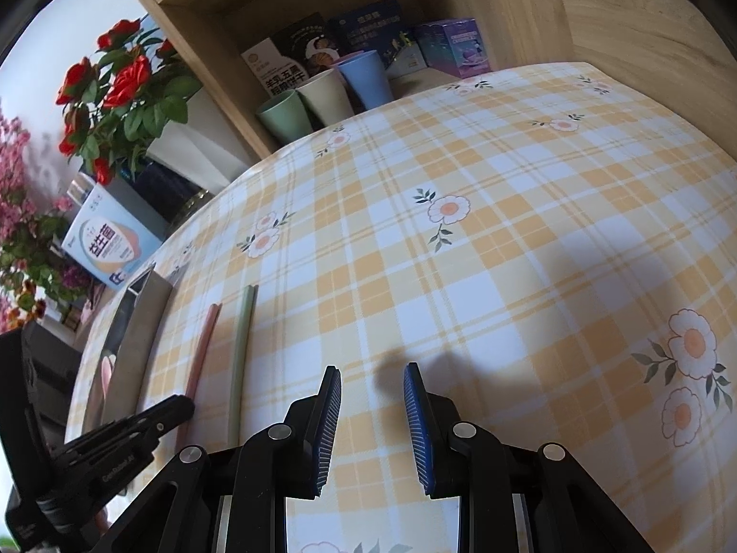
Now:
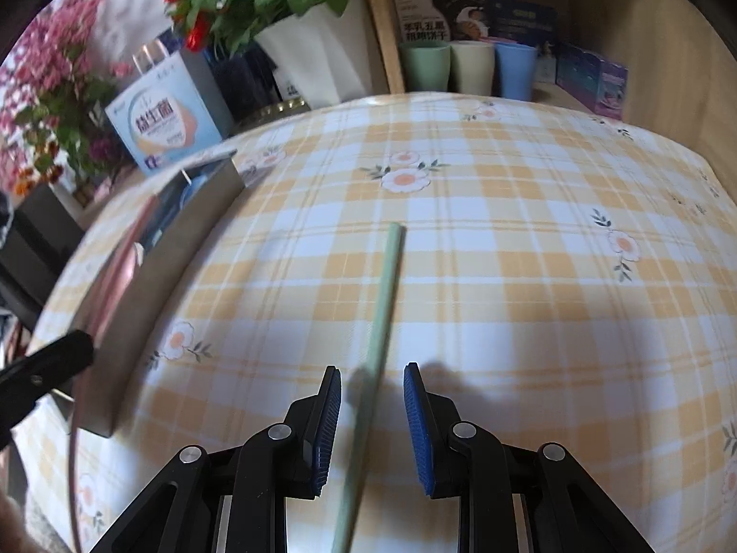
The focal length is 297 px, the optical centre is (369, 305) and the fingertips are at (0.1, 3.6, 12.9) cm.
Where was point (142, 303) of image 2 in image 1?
[123, 398]
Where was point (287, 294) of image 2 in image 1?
[196, 362]
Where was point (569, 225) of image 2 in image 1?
[386, 220]
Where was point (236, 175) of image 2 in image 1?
[162, 280]
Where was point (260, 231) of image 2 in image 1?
[182, 321]
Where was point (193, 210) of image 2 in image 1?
[138, 319]
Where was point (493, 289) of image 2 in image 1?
[310, 312]
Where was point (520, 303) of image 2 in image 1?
[328, 316]
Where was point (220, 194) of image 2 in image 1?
[155, 300]
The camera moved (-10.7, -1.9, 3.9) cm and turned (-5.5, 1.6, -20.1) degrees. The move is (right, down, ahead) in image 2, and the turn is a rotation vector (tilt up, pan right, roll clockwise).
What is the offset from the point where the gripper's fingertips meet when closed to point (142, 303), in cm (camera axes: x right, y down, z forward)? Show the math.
In image 1: (123, 398)
Lens distortion: too large to triangulate
Estimated depth ~ 17.2 cm
Right of the camera ~ -16.8 cm
Down from the camera ~ -0.2 cm
From the fingertips = (right, down, depth) - fingertips = (-16.8, -0.2, 17.2) - (0.1, 3.6, 12.9) = (-16.9, -3.8, 4.3) cm
Would the fingertips close on that exact spot? no
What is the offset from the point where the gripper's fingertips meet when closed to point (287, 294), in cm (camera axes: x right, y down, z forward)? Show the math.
In image 1: (196, 362)
Lens distortion: too large to triangulate
Estimated depth ~ 17.4 cm
Right of the camera = (x - centre x) * depth / focal length = (287 - 369) * 17.4 / 297 = -4.8 cm
Down from the camera = (y - centre y) * depth / focal length = (294 - 305) * 17.4 / 297 = -0.6 cm
From the fingertips = (right, down, depth) - fingertips = (-4.8, -0.6, 17.4) - (0.1, 3.6, 12.9) = (-4.9, -4.2, 4.5) cm
Would the fingertips close on that exact spot? no
